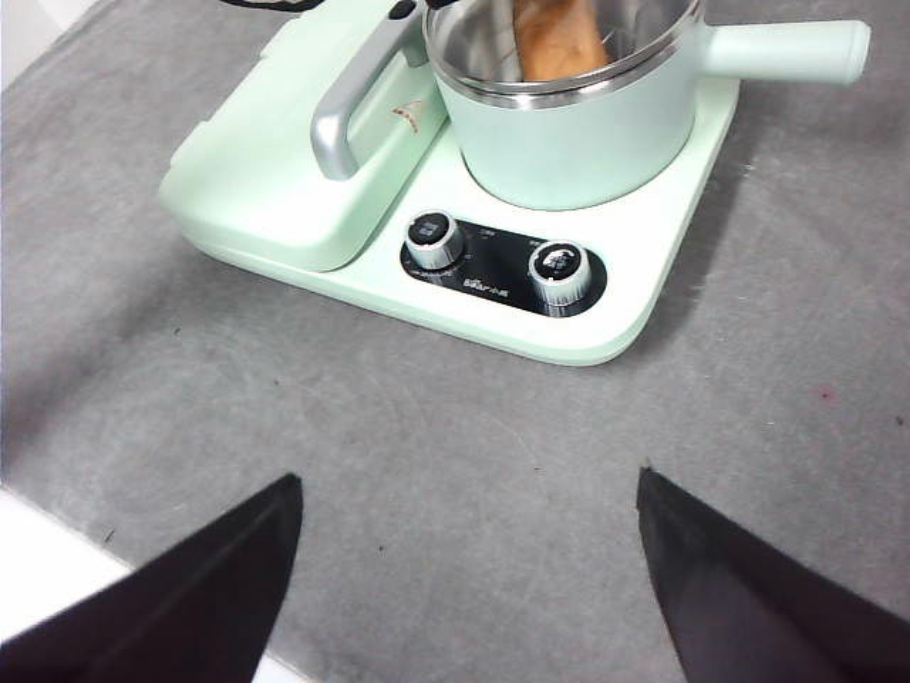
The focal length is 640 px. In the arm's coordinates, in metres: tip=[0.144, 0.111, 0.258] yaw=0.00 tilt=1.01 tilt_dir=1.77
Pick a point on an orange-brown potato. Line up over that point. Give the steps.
Orange-brown potato: at (562, 36)
Where the gripper would land: (615, 673)
Offset right in the picture: about 0.025 m (measured in the arm's xy plane; from this camera angle, the point appears left of the landing spot)
Offset up in the picture: about 0.298 m
Picture right, in the arm's axes = (cos(yaw), sin(yaw)) = (cos(0.00), sin(0.00)) = (1.000, 0.000)
Picture up, in the arm's axes = (-sin(yaw), cos(yaw)) = (0.000, 1.000)
Move = offset right * picture right + offset up * picture up = 0.025 * (1.000, 0.000) + 0.298 * (0.000, 1.000) = (0.025, 0.298) m
New position = tip + move = (0.144, 0.111) + (0.025, 0.298) = (0.169, 0.409) m
Length of the move = sqrt(0.025^2 + 0.298^2) = 0.299 m
Lined up before moving (within 0.02 m)? 0.299 >= 0.02, so no
